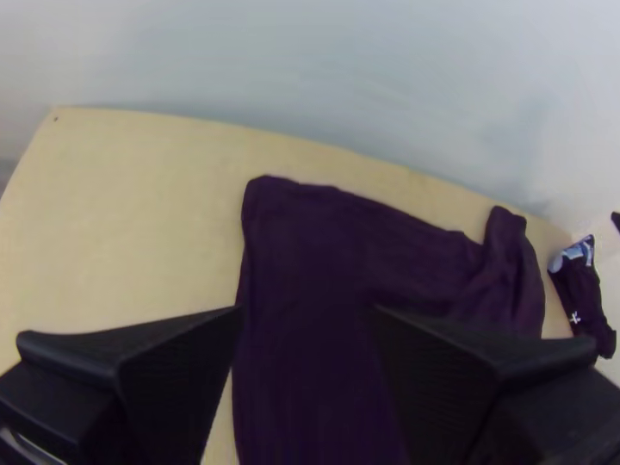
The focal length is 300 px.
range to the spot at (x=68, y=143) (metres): 0.29
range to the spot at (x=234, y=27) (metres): 0.27
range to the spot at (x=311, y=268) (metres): 0.32
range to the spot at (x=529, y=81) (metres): 0.31
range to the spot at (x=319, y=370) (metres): 0.27
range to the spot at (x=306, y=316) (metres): 0.29
